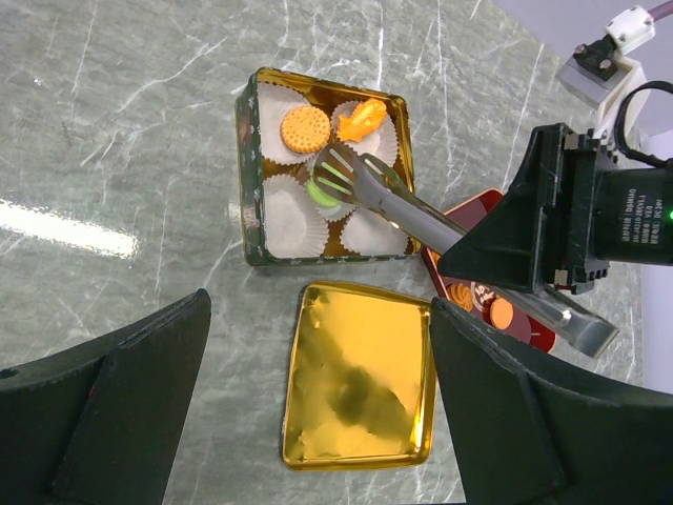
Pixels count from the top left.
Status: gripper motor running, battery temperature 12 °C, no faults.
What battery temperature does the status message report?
12 °C
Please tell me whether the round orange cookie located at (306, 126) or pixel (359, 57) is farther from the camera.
Pixel (359, 57).
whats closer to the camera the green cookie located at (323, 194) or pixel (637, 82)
Pixel (637, 82).
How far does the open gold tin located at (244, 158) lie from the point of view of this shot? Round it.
37 centimeters.
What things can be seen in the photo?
Tin with paper cups, cookie-like items, tongs, gold lid, red container, robot grippers
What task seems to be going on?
A robot arm is using tongs to move cookie-like items between the red container and the tin.
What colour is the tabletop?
Grey with white veins
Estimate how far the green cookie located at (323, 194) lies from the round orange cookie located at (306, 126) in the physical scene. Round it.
7 centimeters.
